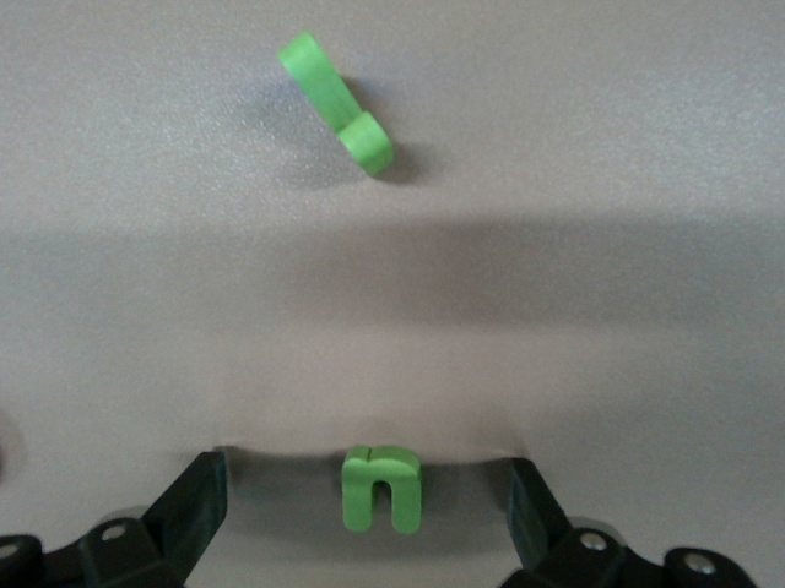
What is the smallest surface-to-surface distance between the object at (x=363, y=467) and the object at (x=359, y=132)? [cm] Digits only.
7.7
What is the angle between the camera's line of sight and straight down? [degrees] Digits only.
11
